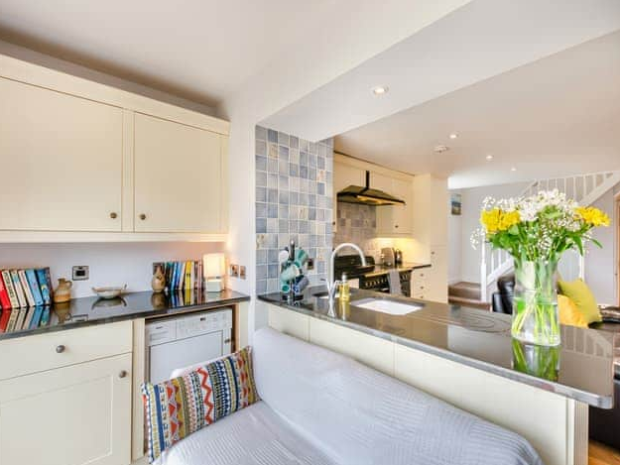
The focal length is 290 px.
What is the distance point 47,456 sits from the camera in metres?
1.39

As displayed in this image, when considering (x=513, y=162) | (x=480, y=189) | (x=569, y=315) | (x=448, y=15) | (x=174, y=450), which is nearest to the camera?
(x=448, y=15)

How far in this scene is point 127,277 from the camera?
2.15m

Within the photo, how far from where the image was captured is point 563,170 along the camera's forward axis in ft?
13.3

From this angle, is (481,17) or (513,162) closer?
(481,17)

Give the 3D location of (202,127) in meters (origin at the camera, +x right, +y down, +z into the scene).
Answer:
(-0.80, -0.79, 2.19)

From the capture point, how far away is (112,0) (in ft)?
4.51

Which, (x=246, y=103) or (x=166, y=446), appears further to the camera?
(x=246, y=103)

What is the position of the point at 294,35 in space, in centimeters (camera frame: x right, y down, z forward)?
(-9, -108, 160)

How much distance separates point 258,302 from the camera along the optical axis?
6.82ft

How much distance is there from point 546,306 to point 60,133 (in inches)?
97.6

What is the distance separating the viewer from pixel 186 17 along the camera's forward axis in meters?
1.48

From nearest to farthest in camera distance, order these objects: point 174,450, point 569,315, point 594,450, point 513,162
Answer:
point 174,450 < point 594,450 < point 569,315 < point 513,162

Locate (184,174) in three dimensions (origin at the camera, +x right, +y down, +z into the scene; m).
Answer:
(-0.91, -0.41, 2.10)

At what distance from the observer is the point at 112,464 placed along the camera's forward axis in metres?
1.55

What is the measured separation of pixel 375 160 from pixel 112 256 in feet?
9.63

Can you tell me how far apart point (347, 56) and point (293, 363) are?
1451 millimetres

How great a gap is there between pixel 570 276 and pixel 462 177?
3100 mm

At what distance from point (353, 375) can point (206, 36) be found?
188 cm

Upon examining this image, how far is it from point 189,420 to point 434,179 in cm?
432

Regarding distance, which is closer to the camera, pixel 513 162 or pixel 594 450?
pixel 594 450

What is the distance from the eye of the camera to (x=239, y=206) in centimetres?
221

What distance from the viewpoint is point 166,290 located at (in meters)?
2.23
